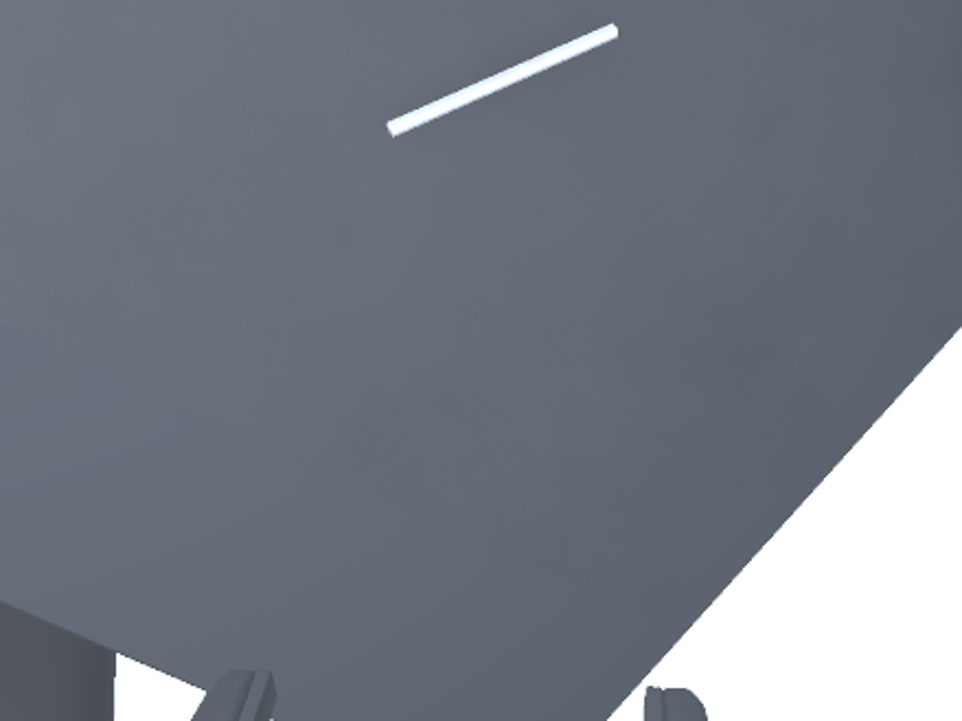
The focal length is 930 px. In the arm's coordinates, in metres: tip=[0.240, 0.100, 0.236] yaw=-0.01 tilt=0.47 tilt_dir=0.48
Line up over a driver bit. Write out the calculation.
Driver bit: at (502, 79)
Spot straight below the gripper: (246, 222)
Offset right in the image ≈ 0.078 m
Offset up in the image ≈ 0.040 m
Image right, in the arm's axes = (cos(yaw), sin(yaw)) = (cos(-0.01), sin(-0.01)) = (1.000, -0.010)
Image up, in the arm's axes = (-sin(yaw), cos(yaw)) = (0.010, 1.000)
Move = offset right × image right + offset up × image up = 0.078 × (1.000, -0.010) + 0.040 × (0.010, 1.000) = (0.078, 0.039) m
New position = tip + move = (0.240, 0.100) + (0.078, 0.039) = (0.318, 0.139) m
Length of the move = √(0.078² + 0.039²) = 0.087 m
Lined up already (within 0.02 m)? 0.087 ≥ 0.02, so no
